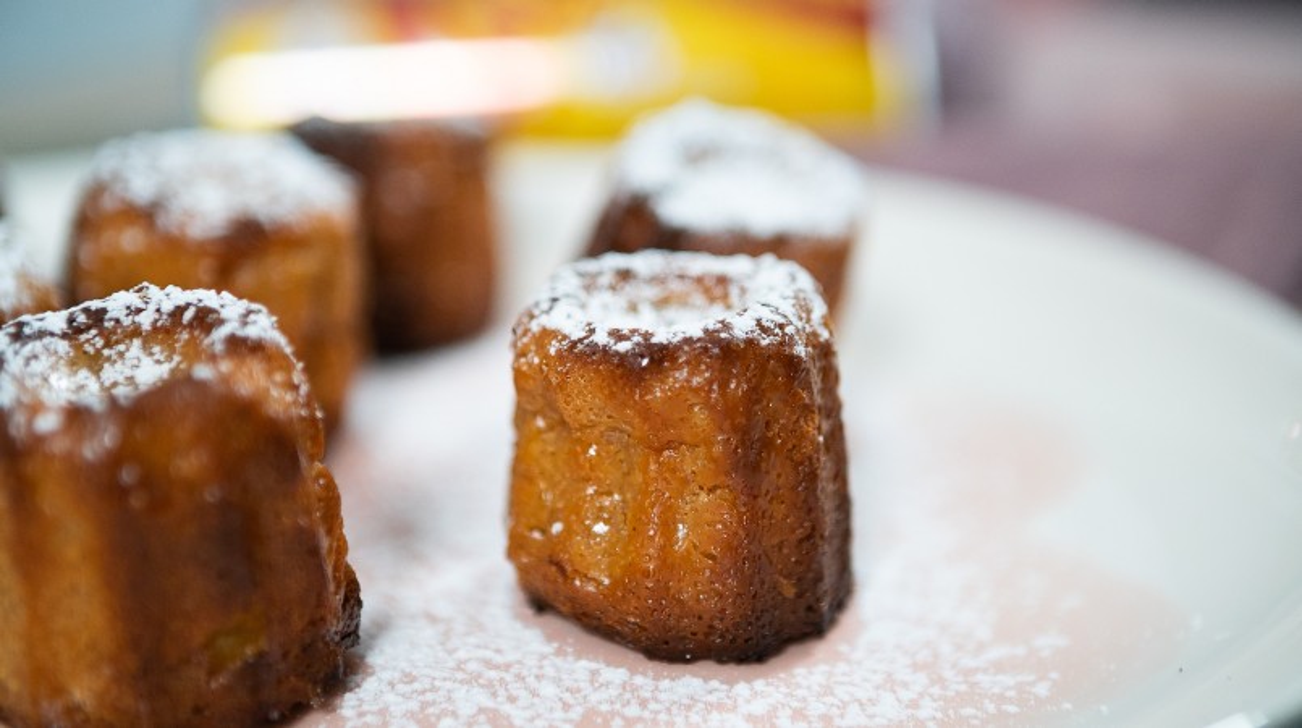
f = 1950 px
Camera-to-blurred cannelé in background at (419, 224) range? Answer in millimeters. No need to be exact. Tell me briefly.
Somewhere near 427 millimetres.
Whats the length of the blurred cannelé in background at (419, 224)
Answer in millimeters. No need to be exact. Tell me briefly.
Maybe 50 millimetres.
